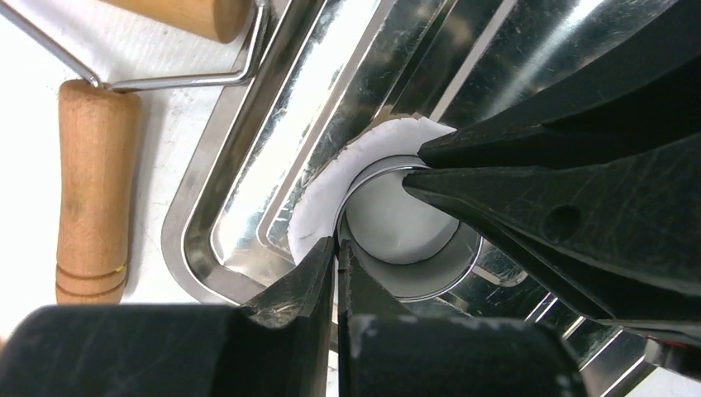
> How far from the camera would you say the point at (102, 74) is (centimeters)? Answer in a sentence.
From the lens, the point at (102, 74) is about 16.1 centimeters away.
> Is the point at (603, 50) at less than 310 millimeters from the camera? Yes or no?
yes
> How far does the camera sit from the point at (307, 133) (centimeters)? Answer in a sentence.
The estimated depth of the point at (307, 133) from the camera is 16.7 centimeters.
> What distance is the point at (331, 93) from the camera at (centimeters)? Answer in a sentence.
The point at (331, 93) appears at a camera distance of 16.1 centimeters.
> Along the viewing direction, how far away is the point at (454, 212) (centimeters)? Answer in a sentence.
The point at (454, 212) sits 12.4 centimeters from the camera.
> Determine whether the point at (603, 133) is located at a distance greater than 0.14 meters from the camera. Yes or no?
no
